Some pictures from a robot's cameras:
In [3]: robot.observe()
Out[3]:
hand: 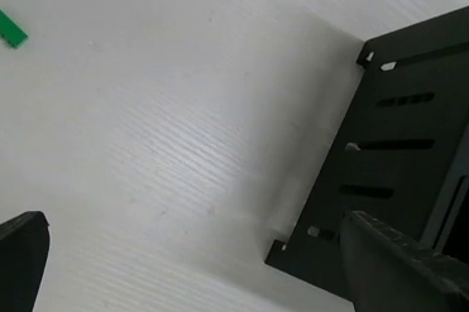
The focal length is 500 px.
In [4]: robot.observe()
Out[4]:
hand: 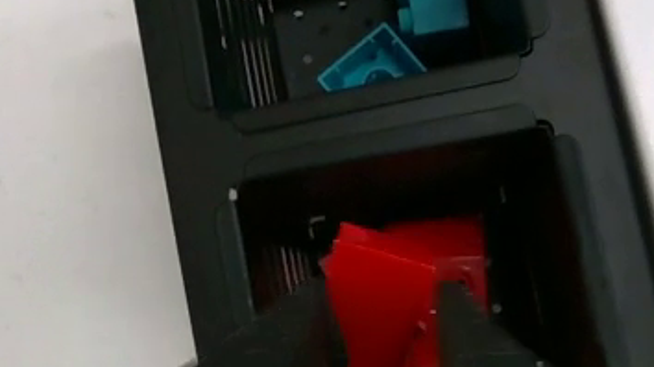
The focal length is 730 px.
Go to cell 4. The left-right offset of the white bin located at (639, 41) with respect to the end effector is 6 cm right.
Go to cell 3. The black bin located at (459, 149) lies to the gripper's right.
